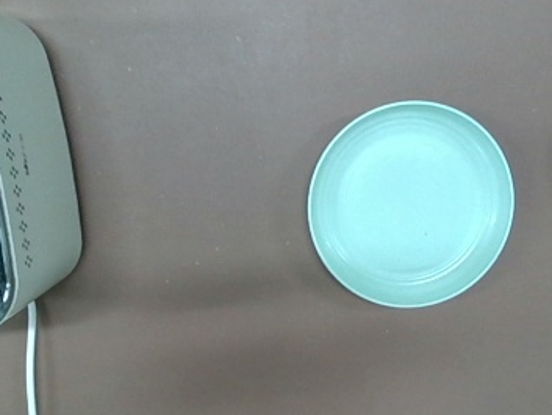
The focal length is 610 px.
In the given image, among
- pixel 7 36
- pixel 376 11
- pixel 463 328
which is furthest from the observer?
pixel 463 328

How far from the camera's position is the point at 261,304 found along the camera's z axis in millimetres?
611

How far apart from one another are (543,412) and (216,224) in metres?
0.403

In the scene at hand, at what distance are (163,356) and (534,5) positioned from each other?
19.72 inches

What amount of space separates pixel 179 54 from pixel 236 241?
0.613ft

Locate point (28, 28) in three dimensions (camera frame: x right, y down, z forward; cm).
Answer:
(-22.1, -15.9, 55.5)

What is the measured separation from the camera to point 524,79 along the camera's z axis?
0.587 m

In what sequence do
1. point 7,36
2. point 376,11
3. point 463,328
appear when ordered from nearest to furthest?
point 7,36 → point 376,11 → point 463,328

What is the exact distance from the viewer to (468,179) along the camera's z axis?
59.0 centimetres

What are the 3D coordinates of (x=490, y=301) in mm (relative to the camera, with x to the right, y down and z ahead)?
(221, 97, 614)

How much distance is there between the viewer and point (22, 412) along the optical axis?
620 millimetres

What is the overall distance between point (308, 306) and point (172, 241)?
0.494ft

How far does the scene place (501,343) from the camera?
620mm

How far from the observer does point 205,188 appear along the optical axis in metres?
0.595

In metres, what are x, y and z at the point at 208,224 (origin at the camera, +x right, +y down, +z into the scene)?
(-0.066, 0.017, 0.600)

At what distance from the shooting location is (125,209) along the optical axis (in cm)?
59.6

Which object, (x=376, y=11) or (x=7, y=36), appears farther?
(x=376, y=11)

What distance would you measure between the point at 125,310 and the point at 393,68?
13.96 inches

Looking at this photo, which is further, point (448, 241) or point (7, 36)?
point (448, 241)

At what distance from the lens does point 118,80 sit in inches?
22.85

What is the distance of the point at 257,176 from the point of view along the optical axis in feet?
1.950

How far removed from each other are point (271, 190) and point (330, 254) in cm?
8.5

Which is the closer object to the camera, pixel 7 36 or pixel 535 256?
pixel 7 36
